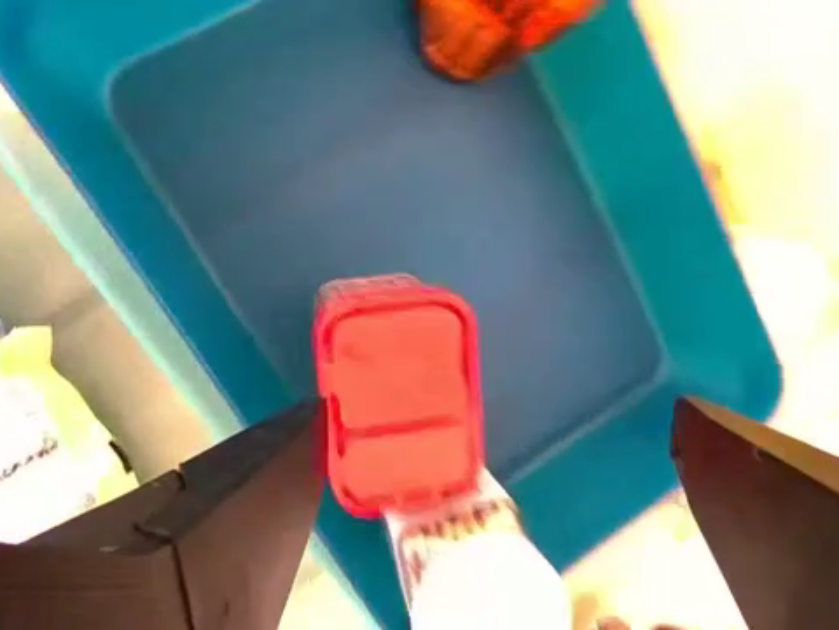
How far do I shift left or right to line up with the blue bin at x=413, y=209? Reply in plain English. The off-center distance of the blue bin at x=413, y=209 from the gripper centerline is 2.8 cm left.
in the cam frame, jaws up or down toward the blue bin at x=413, y=209
Reply in plain English. Seen from the hand camera, aiming at the blue bin at x=413, y=209 calls for a shift up.
How far ahead of the fingertips is the blue bin at x=413, y=209, measured along the gripper's pointing direction? Reply in plain English. The approach-axis offset between the TCP and the blue bin at x=413, y=209 is 15.3 cm.
